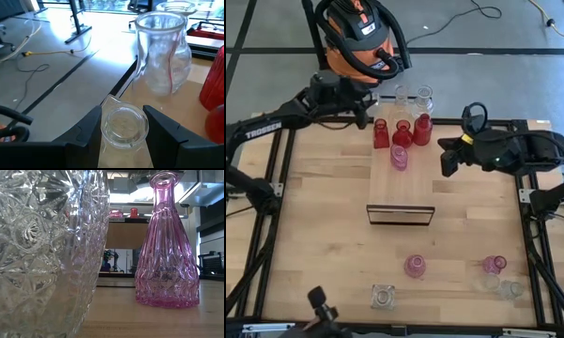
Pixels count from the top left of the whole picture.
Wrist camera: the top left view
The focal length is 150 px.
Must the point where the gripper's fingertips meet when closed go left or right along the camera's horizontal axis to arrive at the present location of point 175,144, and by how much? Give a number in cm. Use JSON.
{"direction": "right", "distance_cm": 1.9}

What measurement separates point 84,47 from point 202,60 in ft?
7.091

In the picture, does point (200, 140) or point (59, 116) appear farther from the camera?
point (59, 116)

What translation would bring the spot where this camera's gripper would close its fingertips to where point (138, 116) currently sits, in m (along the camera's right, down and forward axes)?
(0.010, 0.001, -0.010)

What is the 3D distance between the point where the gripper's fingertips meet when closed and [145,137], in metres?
0.024

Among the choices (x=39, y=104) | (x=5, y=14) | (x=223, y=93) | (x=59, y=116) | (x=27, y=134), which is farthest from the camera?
(x=5, y=14)

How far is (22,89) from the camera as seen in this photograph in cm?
183.7

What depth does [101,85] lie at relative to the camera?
177.2 cm

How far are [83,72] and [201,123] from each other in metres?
1.858

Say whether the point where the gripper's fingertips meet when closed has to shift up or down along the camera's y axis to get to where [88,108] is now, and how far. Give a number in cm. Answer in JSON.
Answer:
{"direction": "down", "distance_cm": 23.1}

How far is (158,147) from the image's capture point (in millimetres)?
79

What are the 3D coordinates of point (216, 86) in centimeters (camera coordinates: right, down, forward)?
(13.7, 0.3, 20.1)

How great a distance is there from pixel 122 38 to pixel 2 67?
6.448ft

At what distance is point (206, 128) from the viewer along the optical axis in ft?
0.630

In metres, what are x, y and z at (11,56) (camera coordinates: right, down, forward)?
(-1.708, -0.472, 2.499)

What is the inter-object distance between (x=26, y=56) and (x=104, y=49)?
4.223 ft

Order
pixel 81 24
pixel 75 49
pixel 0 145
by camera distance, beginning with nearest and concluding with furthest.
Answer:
pixel 0 145 < pixel 75 49 < pixel 81 24

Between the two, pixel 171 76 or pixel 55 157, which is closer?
pixel 55 157

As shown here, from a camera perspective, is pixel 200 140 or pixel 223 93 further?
pixel 223 93

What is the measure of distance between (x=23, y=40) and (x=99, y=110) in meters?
3.417

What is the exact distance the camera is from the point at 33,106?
160.2cm

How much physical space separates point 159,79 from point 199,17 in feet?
10.000

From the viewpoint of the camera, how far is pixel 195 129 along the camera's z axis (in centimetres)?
20.8

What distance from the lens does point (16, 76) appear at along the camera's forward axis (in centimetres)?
205.5

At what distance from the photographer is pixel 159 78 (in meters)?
0.221

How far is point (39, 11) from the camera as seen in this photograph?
4.196m

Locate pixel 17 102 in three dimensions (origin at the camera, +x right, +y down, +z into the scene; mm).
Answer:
(-1072, 214, 1669)
